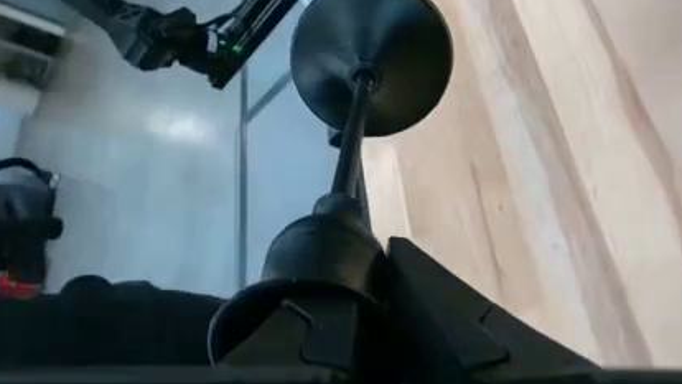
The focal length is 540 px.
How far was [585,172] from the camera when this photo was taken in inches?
12.86

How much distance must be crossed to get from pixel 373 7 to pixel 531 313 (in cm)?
23.8

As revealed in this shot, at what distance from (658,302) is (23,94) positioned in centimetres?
603.6

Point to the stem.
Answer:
(346, 139)

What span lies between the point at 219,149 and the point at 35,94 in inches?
137.62

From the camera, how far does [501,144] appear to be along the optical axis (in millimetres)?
381

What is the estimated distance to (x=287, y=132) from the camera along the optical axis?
2.330 m

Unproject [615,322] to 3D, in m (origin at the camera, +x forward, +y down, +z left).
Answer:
(0.296, 0.070, -0.148)

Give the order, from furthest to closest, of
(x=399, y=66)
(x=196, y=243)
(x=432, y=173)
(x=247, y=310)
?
(x=196, y=243)
(x=432, y=173)
(x=399, y=66)
(x=247, y=310)

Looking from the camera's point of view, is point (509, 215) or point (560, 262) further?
point (509, 215)

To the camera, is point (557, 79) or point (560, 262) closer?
point (560, 262)

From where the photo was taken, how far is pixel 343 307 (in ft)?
0.245

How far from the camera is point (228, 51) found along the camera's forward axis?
30.31 inches

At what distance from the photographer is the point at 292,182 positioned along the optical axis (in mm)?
2206

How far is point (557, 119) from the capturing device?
0.349 meters

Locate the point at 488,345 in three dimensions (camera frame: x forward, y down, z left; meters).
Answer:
(0.064, 0.018, -0.017)

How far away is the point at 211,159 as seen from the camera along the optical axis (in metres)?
2.924

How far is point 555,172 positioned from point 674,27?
0.104 m
